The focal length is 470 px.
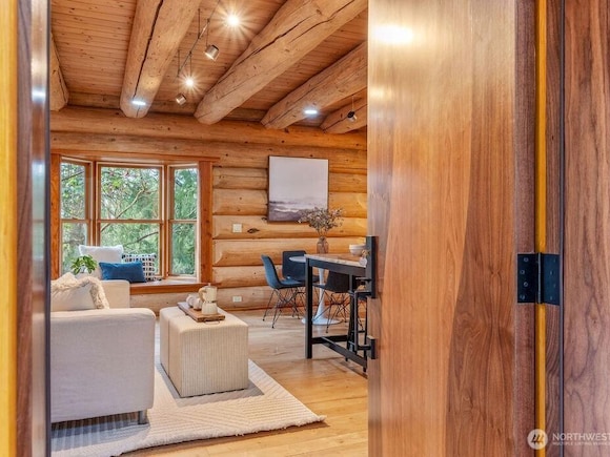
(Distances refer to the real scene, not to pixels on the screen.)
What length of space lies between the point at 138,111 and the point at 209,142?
104 cm

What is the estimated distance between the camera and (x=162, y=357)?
3.90 m

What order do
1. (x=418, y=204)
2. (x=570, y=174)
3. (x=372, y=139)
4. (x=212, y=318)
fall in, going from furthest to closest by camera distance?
(x=212, y=318), (x=372, y=139), (x=418, y=204), (x=570, y=174)

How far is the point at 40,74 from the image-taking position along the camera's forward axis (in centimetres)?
64

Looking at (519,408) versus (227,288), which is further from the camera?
(227,288)

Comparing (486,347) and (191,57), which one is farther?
(191,57)

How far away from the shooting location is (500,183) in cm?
111

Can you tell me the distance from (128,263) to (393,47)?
17.1 feet

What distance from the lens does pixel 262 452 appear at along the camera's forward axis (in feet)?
8.15

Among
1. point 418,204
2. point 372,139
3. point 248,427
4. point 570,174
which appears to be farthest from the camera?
point 248,427

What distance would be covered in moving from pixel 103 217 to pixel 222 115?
6.93 ft

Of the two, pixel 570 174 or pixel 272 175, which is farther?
pixel 272 175

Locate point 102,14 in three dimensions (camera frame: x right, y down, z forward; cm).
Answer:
(-161, -171, 368)

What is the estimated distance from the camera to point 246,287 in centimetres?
653

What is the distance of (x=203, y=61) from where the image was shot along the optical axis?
4732 mm

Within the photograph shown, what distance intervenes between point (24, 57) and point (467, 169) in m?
1.01

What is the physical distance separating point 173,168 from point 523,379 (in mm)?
5928

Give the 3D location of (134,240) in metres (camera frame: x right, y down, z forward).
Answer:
(-2.31, 0.16, 6.26)

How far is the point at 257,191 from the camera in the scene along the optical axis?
662 cm

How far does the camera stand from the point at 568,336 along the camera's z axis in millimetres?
1026

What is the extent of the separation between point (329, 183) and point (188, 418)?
15.4 feet

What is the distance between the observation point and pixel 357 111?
617cm

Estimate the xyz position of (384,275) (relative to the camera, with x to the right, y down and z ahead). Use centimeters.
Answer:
(27, 16, 159)
